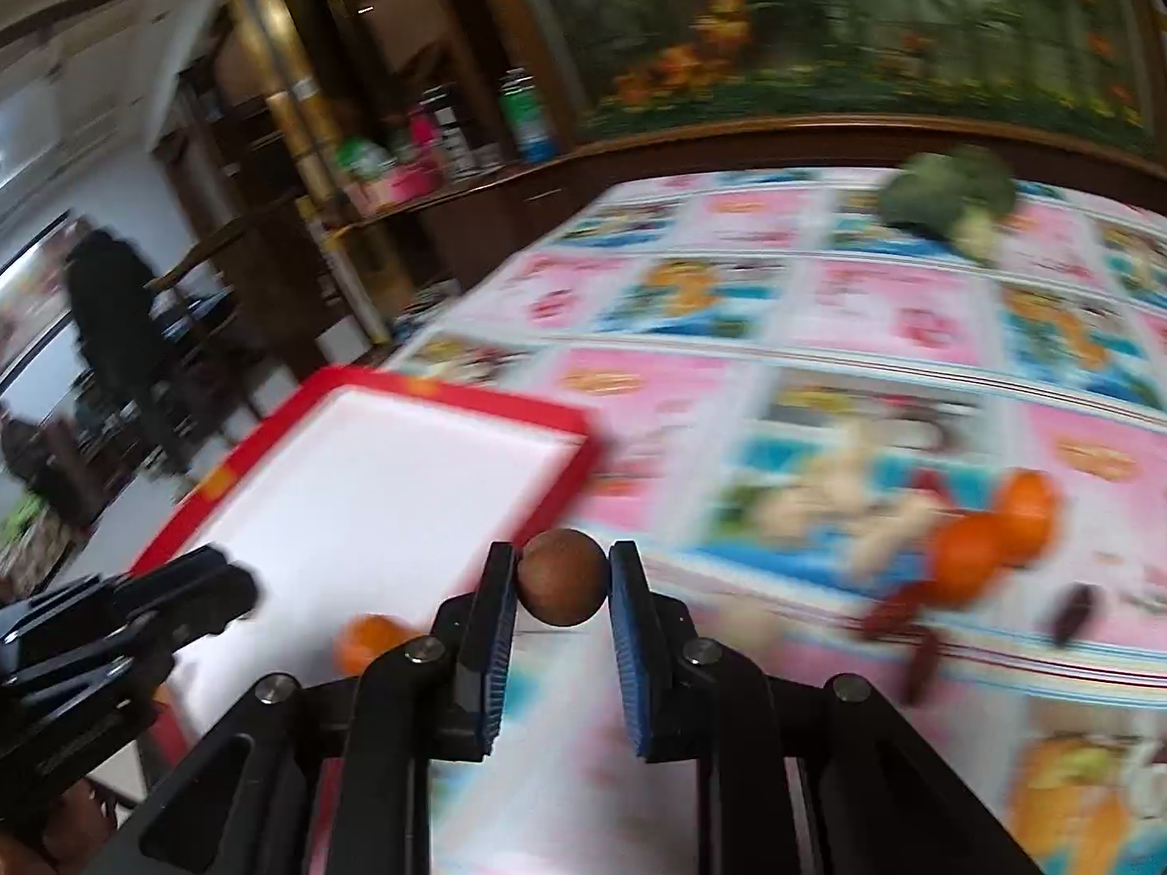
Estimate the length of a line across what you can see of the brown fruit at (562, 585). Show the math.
True span ≈ 2.3 cm
Opposite edges: (562, 528), (562, 626)
Span in pixels = 626 - 528 = 98 px
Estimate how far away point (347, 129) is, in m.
1.621
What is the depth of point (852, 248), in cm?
31.7
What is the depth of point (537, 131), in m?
1.255
